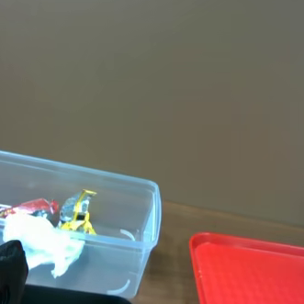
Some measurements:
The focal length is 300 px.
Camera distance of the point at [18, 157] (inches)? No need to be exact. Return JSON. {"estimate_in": 20}
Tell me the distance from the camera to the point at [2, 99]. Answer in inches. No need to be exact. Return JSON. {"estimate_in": 24}
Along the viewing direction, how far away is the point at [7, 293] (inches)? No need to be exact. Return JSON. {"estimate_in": 3}
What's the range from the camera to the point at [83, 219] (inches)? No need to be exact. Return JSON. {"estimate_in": 19}
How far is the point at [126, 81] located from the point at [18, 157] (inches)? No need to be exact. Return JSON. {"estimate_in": 9}
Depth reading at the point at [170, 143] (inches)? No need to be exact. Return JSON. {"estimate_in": 25}
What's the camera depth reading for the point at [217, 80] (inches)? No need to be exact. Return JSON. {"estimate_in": 23}
